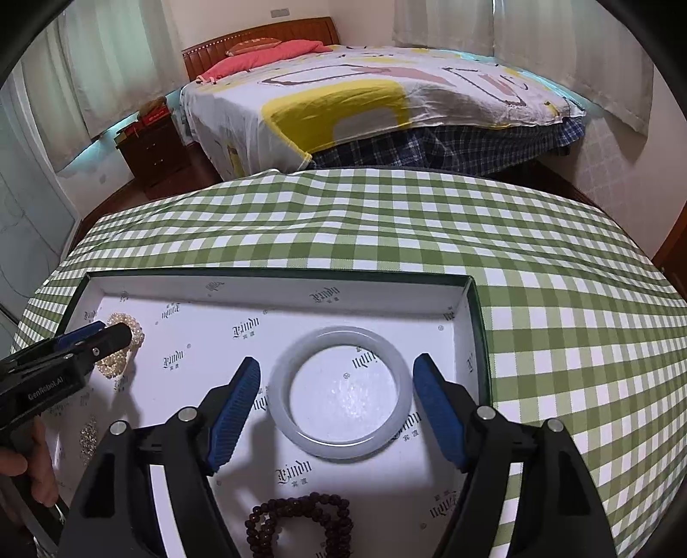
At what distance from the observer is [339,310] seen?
15.1cm

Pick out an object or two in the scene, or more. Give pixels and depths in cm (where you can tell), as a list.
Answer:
- dark red bead bracelet (301, 524)
- shallow box (477, 326): 10.7 cm
- bed (387, 99): 29.2 cm
- green-and-white checked cloth (558, 266): 15.2 cm
- dark wooden nightstand (150, 146): 129.5 cm
- white jade bangle (339, 389)

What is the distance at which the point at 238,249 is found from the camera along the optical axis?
0.18 meters

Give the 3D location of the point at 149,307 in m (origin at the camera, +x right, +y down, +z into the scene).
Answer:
(-0.153, 0.010, 0.178)

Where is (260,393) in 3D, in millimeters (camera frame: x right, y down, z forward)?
(-40, 54, 133)

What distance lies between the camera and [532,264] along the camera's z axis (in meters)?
0.15

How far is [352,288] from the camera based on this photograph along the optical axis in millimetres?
137

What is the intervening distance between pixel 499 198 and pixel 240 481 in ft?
1.09

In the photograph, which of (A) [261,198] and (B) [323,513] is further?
(A) [261,198]

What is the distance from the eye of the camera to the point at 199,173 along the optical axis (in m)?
1.44

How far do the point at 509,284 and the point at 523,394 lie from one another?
0.07 metres

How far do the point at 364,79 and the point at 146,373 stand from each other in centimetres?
45.7

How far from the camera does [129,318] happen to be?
6.55 inches

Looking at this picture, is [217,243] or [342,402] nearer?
[342,402]

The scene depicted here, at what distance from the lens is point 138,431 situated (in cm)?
6.3

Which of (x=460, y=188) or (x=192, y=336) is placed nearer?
(x=192, y=336)

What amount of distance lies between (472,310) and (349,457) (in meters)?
0.09

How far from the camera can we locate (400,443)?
0.11 metres
